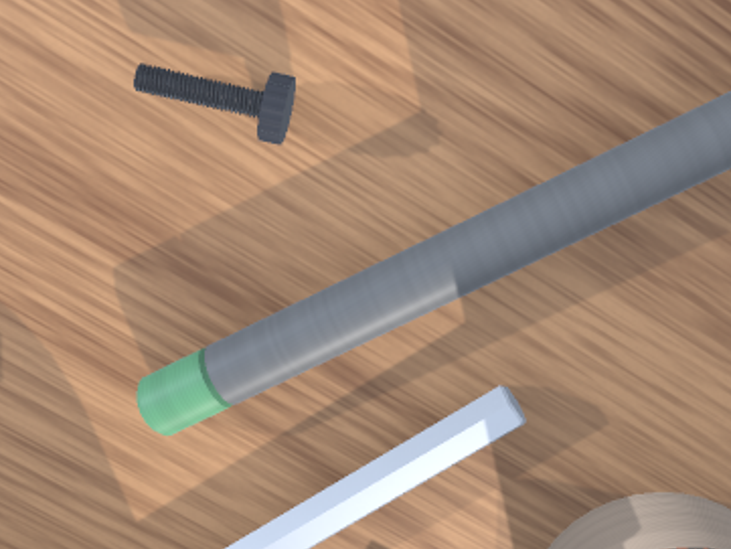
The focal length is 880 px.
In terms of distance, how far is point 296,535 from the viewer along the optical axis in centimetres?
13.9

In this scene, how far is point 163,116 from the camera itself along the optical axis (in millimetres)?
127

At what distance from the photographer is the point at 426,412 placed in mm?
139

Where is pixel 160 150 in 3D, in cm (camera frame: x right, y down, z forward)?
(-2.9, -1.8, 12.8)

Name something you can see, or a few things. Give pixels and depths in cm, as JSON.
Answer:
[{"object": "pen", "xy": [521, 229], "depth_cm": 11.9}, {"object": "bolt", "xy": [227, 98], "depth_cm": 11.9}]

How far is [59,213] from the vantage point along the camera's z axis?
0.132 m

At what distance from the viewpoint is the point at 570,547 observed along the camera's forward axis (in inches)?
5.47

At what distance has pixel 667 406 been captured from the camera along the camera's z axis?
13.6cm

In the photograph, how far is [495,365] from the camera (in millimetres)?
135

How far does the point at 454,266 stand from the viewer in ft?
0.397
